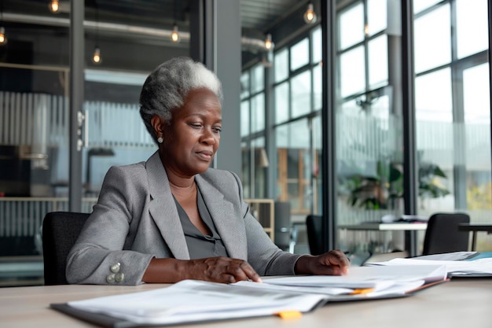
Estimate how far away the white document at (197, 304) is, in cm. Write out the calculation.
Endpoints: (68, 304), (326, 296)
Physical span ~ 33.6 cm
Apparent span = sqrt((326 - 68)**2 + (304 - 296)**2) = 258 px
Focal length ~ 610 px
Distance from the camera = focal length * physical span / apparent span = 610 * 33.6 / 258 = 79.4 cm
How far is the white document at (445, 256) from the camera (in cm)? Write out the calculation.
Endpoints: (412, 257), (472, 257)
Physical span ~ 16.1 cm
Apparent span = 472 - 412 = 60 px
Distance from the camera = focal length * physical span / apparent span = 610 * 16.1 / 60 = 163.7 cm
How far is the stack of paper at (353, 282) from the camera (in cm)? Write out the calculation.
Endpoints: (233, 284), (446, 268)
Physical span ~ 37.1 cm
Apparent span = sqrt((446 - 233)**2 + (284 - 268)**2) = 214 px
Distance from the camera = focal length * physical span / apparent span = 610 * 37.1 / 214 = 105.8 cm
